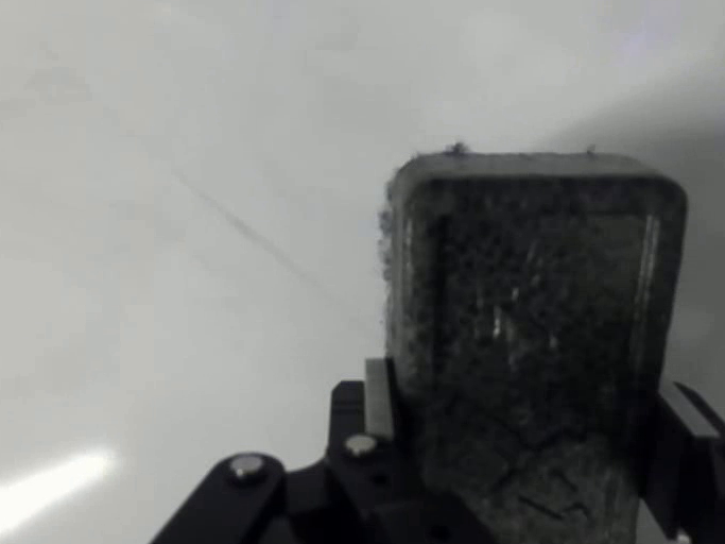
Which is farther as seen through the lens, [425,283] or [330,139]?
[330,139]

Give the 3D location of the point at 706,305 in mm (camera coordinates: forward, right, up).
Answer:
(199, 94, -9)

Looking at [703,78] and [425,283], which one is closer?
[425,283]

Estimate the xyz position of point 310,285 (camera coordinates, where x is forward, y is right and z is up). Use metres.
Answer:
(0.197, -0.014, -0.004)

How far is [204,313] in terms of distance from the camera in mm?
196

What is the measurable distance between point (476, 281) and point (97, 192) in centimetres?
11.7

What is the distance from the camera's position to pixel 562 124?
0.202 m

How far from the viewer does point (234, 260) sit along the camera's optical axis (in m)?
0.198

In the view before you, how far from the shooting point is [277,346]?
0.195 metres

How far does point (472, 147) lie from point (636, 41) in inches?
2.14

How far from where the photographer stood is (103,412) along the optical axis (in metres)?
0.192

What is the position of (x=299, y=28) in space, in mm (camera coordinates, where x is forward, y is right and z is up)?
(204, -17, 67)

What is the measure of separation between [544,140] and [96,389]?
0.455 ft

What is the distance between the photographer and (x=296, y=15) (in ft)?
0.672

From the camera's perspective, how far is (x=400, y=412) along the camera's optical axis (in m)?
0.140

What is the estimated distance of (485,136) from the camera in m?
0.202

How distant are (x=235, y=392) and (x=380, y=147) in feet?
0.254

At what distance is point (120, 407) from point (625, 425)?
12.7 cm

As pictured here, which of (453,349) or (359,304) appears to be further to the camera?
(359,304)

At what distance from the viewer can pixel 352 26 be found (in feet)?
0.671

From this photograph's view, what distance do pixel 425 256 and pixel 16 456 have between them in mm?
130
